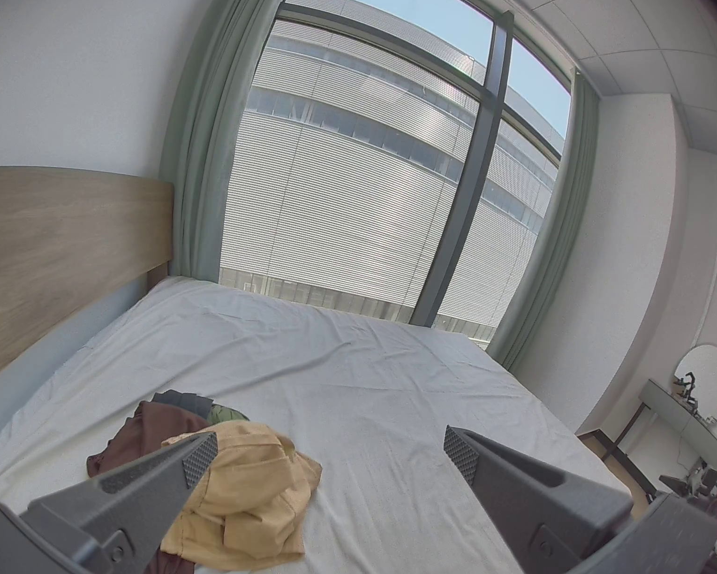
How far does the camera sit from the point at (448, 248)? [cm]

It's about 157.7 cm away.

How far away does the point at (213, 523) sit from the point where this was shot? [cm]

The depth is 21.2 cm.

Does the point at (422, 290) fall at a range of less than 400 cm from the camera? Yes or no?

yes

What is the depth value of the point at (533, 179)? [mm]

Around 1636 mm.

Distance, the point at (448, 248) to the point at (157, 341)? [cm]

It comes to 161.8 cm.

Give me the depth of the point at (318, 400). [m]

I'd estimate 0.628 m.

